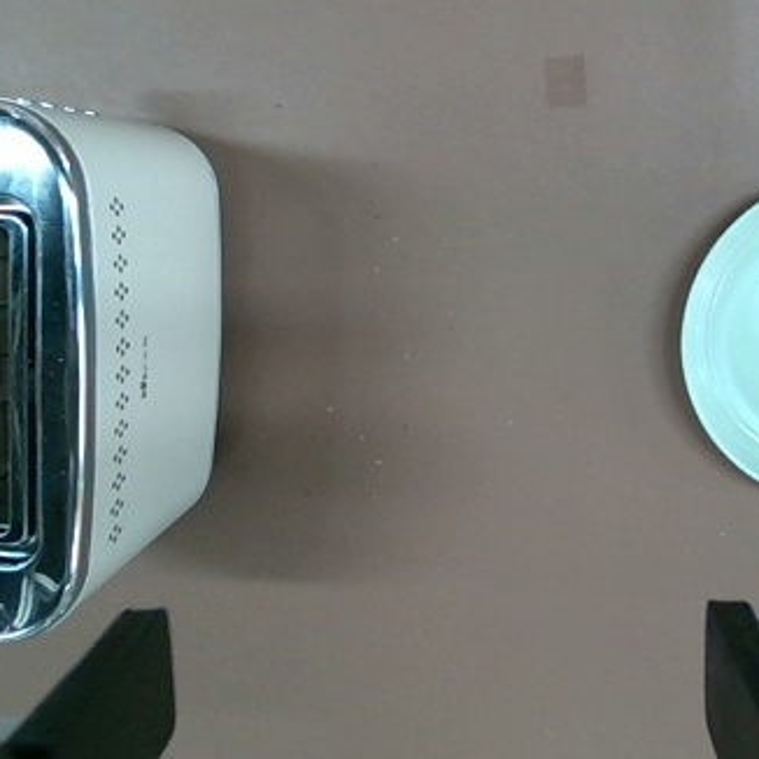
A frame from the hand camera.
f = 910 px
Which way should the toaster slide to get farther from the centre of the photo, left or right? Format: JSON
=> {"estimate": "left"}
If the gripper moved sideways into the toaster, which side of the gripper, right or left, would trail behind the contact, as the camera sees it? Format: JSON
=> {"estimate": "right"}
